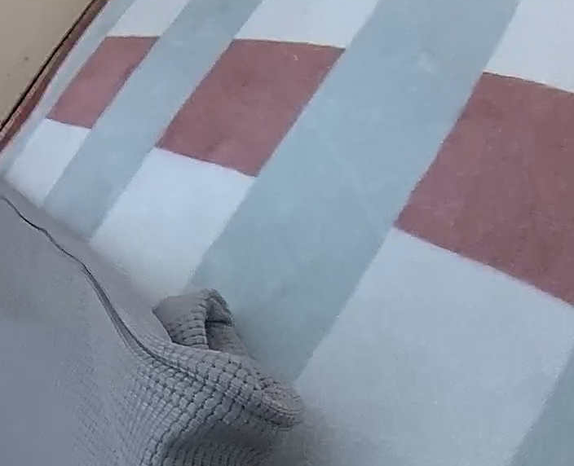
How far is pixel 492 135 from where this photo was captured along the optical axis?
0.156 m

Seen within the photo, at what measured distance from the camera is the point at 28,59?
0.396 metres

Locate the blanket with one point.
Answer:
(469, 201)

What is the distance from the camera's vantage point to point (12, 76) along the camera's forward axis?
0.390m

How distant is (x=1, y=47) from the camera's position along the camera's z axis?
0.382 m
